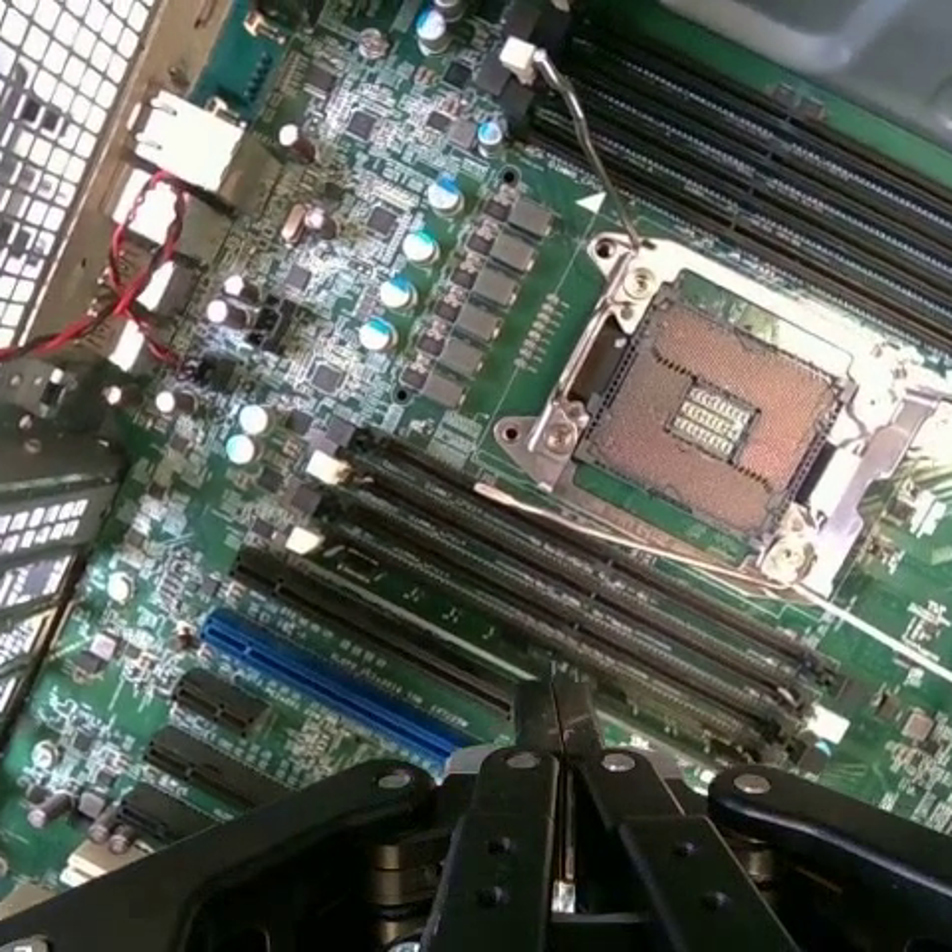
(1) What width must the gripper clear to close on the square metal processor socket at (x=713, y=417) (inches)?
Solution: 2.3 inches.
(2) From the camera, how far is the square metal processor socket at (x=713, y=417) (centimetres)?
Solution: 21.3 centimetres.
